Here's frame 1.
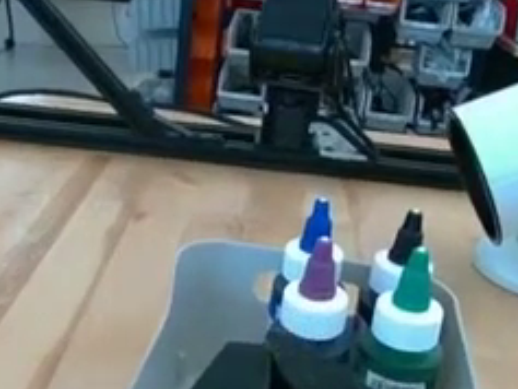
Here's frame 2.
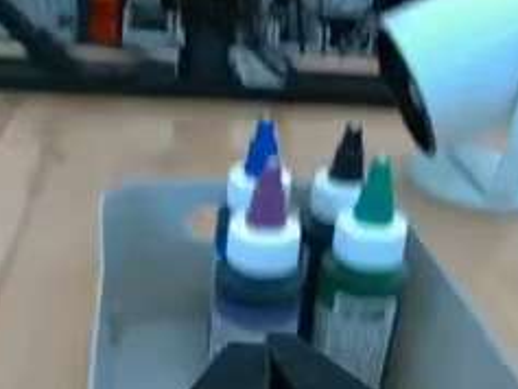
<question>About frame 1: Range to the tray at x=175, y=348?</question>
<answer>The depth is 36.4 cm.</answer>
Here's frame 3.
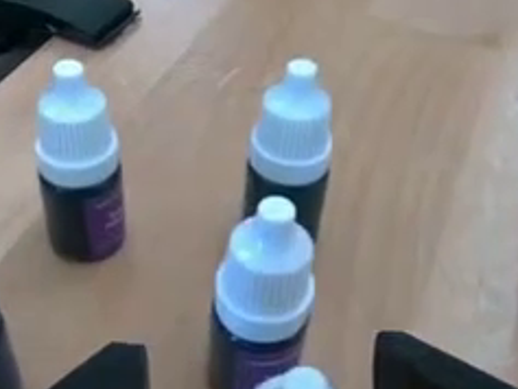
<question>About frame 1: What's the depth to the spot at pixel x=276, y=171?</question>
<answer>Looks like 72.2 cm.</answer>
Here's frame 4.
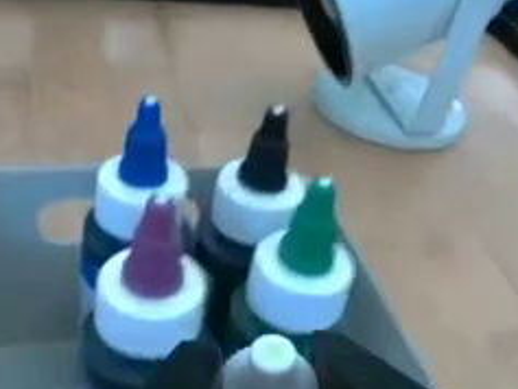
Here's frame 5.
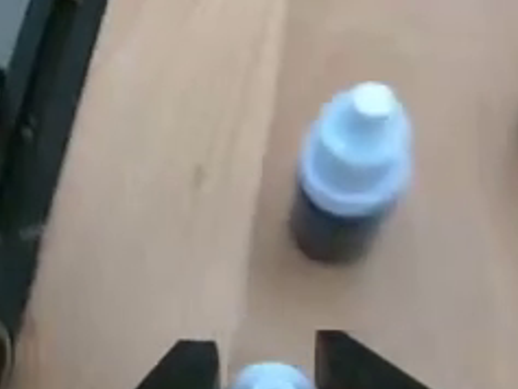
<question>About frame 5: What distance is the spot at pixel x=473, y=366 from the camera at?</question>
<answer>About 13.9 cm from the camera.</answer>
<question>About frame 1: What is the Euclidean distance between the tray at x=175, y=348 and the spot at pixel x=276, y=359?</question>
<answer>Estimated: 28.0 cm.</answer>
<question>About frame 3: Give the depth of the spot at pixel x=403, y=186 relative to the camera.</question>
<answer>19.4 cm, roughly.</answer>
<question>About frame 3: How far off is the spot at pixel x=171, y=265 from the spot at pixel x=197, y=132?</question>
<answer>It comes to 5.1 cm.</answer>
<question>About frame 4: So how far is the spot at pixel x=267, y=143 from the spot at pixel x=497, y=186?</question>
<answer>roughly 27.3 cm</answer>
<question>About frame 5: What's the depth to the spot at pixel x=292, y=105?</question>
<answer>16.4 cm or so.</answer>
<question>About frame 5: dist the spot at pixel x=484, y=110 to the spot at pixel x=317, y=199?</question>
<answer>It comes to 5.9 cm.</answer>
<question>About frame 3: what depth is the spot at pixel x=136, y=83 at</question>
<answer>Maybe 21.8 cm.</answer>
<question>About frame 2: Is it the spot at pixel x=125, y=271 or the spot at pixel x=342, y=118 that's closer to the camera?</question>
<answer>The spot at pixel x=125, y=271 is the nearer one.</answer>
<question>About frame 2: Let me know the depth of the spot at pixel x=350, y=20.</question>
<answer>223.0 cm or so.</answer>
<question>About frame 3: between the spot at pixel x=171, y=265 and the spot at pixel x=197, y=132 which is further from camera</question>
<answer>The spot at pixel x=197, y=132, I'd say.</answer>
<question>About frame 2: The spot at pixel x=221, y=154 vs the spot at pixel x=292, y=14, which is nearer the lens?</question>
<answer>Should be the spot at pixel x=221, y=154.</answer>
